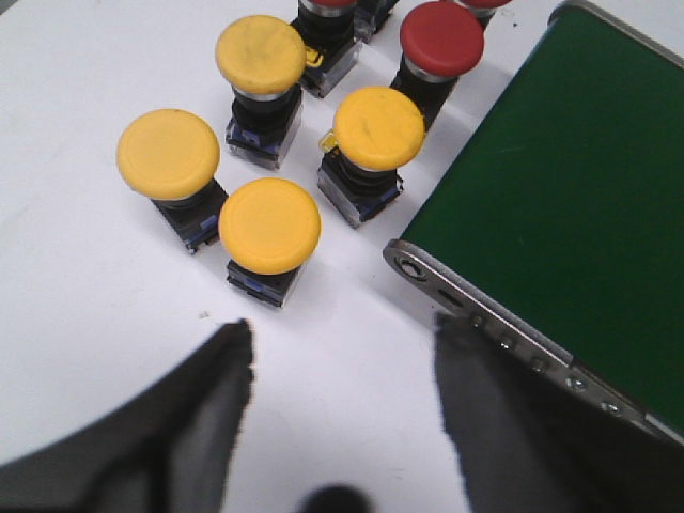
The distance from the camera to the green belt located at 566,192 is 222 millimeters.
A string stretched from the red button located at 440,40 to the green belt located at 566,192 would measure 86 millimeters.
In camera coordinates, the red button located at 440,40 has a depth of 233 millimeters.
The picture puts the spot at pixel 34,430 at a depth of 234 millimeters.
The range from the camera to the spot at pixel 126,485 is 66 millimeters.
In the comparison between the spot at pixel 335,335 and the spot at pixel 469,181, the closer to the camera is the spot at pixel 469,181.
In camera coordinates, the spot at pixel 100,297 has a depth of 255 millimeters.
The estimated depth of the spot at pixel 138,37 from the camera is 303 millimeters.
